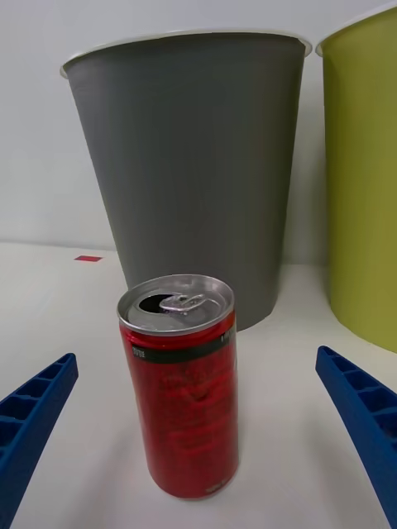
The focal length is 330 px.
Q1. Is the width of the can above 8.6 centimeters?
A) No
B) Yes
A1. A)

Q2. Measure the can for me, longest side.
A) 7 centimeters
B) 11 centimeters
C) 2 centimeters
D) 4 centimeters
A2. B)

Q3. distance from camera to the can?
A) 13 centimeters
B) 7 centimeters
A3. A)

